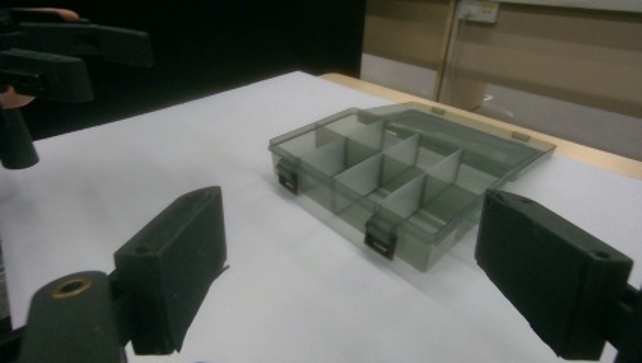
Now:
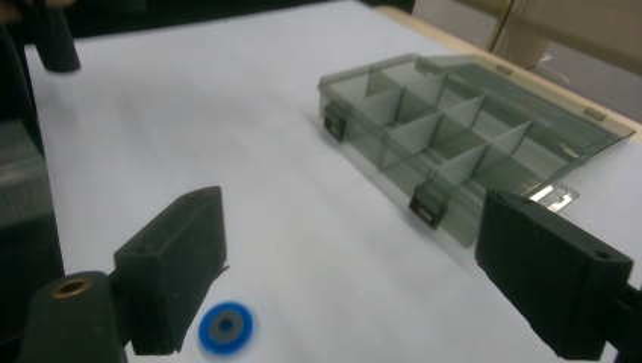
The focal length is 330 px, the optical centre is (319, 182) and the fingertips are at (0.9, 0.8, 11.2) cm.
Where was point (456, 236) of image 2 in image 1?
[412, 263]
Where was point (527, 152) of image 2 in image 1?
[467, 176]
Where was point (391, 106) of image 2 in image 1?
[338, 156]
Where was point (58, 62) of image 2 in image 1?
[16, 158]
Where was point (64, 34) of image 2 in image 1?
[20, 130]
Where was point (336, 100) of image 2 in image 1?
[286, 157]
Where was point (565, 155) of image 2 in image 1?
[499, 174]
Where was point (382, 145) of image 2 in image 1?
[331, 191]
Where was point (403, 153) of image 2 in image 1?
[352, 195]
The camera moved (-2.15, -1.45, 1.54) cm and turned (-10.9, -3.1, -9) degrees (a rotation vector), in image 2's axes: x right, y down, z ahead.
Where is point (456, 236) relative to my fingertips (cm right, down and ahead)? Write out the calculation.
Match in image 1: (412, 263)
Lens distortion: small
Corrected for the turn = (412, 263) rotated by (10.9, 3.1, 9) degrees = (419, 214)
Disparity in x = 419 - 456 = -37 px
Pixels from centre = 419 - 319 = 100 px
Depth = (focal length * move right - pixels from centre * move ahead) / disparity = (330 * (-2.15) - 100 * 1.54) / (-37) = (-709.5 - 154) / (-37) = -863.5 / (-37) = 23.3 cm
Right of the camera = (x - centre x) * depth / focal length = (456 - 319) * 23.3 / 330 = 9.7 cm
Down from the camera = (y - centre y) * depth / focal length = (236 - 182) * 23.3 / 330 = 3.8 cm
Offset = (right, down, depth) - fingertips = (9.7, 3.8, 23.3) - (0.9, 0.8, 11.2) = (8.8, 3.0, 12.1) cm
Between the fingers? no
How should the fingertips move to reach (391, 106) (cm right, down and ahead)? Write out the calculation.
Match in image 1: (338, 156)
Lens distortion: small
Corrected for the turn = (338, 156) rotated by (10.9, 3.1, 9) degrees = (366, 96)
Disparity in x = 366 - 391 = -25 px
Pixels from centre = 366 - 319 = 47 px
Depth = (focal length * move right - pixels from centre * move ahead) / disparity = (330 * (-2.15) - 47 * 1.54) / (-25) = (-709.5 - 72.38) / (-25) = -781.88 / (-25) = 31.3 cm
Right of the camera = (x - centre x) * depth / focal length = (391 - 319) * 31.3 / 330 = 6.8 cm
Down from the camera = (y - centre y) * depth / focal length = (106 - 182) * 31.3 / 330 = -7.2 cm
Offset = (right, down, depth) - fingertips = (6.8, -7.2, 31.3) - (0.9, 0.8, 11.2) = (5.9, -8.0, 20.1) cm
Between the fingers? no
